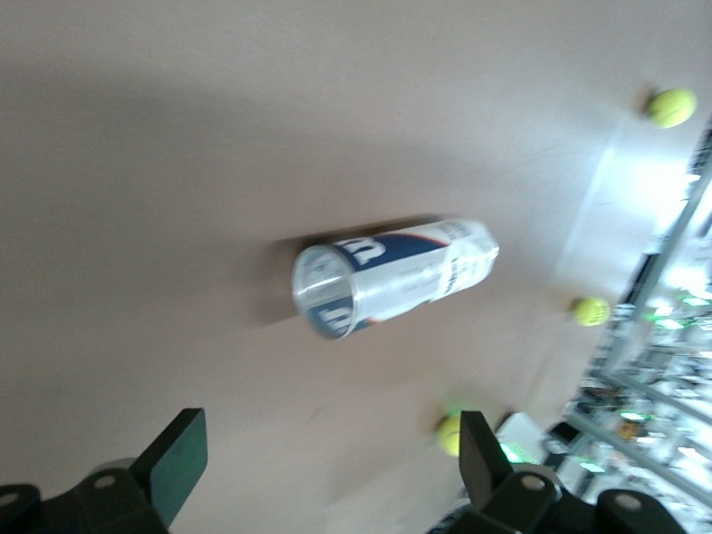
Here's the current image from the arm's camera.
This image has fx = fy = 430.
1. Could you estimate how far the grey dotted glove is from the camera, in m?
Grey dotted glove not visible.
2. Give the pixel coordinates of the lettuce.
Not in this picture.
3. Where in the image can you see the can?
(393, 276)
4. Can you tell me which is farther away, the spot at (176, 82) or the spot at (71, 470)?
spot at (71, 470)
5. How far back from the lens is the spot at (486, 159), in m?
0.497
